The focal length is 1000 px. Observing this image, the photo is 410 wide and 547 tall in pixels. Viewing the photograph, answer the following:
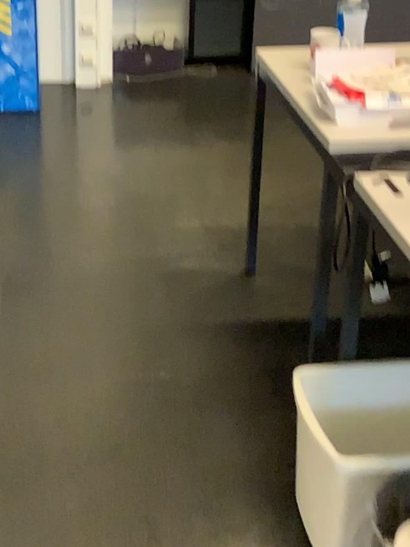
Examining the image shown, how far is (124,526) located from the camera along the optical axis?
7.24 feet

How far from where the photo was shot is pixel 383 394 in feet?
7.36

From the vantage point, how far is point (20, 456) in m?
2.40

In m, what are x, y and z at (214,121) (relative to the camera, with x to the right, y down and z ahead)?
(0.04, -0.70, 4.62)

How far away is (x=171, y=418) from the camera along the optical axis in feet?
8.39

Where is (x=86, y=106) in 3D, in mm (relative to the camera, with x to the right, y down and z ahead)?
(-568, -801, 4769)

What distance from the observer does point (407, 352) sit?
2.99 meters

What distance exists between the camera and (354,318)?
9.41ft

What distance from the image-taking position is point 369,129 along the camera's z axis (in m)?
2.32

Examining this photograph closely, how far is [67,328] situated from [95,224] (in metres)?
0.74

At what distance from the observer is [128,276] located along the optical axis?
324 centimetres

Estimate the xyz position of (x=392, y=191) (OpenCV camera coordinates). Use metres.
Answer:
(0.37, -0.16, 2.03)

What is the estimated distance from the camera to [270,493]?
2.32m
